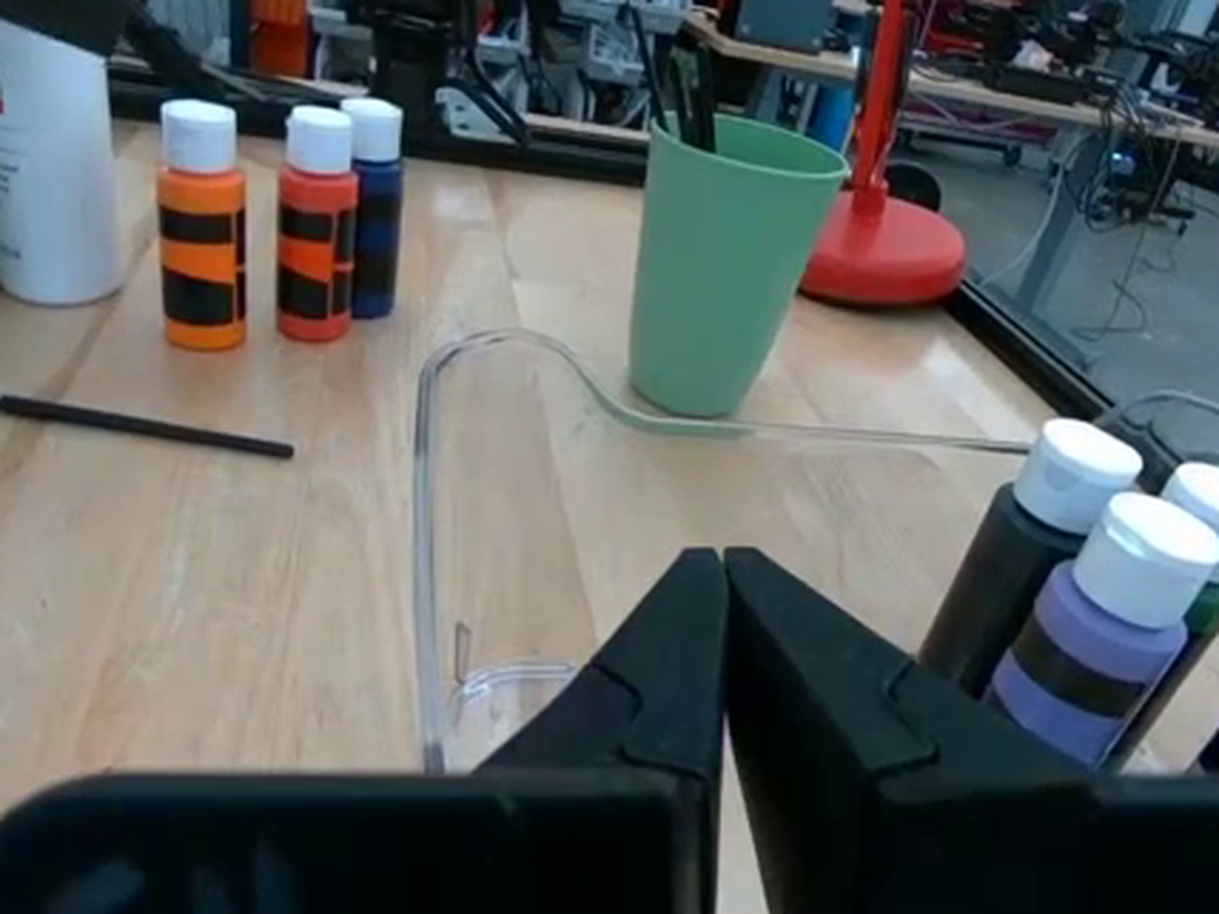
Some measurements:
Suppose an object were set at the exact midpoint of the purple bottle located at [1100, 639] and the green cup. Would it show up left of the purple bottle located at [1100, 639] in the image?
Options: yes | no
yes
Using a depth slice that isolates whichever of the bigger white bottle located at [32, 75] and the purple bottle located at [1100, 639] is nearer, would the slice contain the purple bottle located at [1100, 639]?
Options: no | yes
yes
If the arm must grab whichever item is horizontally nearer the left edge of the image, which does it take, the purple bottle located at [1100, 639] or the bigger white bottle located at [32, 75]?
Options: the bigger white bottle | the purple bottle
the bigger white bottle
Pushing the bigger white bottle located at [32, 75] in a straight line until it touches the green cup: which way does the bigger white bottle located at [32, 75] travel in the camera's view, right or left?
Options: left | right
right
In a top-to-bottom list of what's in the photo, would the purple bottle located at [1100, 639] be placed after the bigger white bottle located at [32, 75]?
Options: no | yes
yes
Using a depth slice that isolates whichever of the green cup and the purple bottle located at [1100, 639] is nearer, would the slice contain the purple bottle located at [1100, 639]?
Options: no | yes
yes
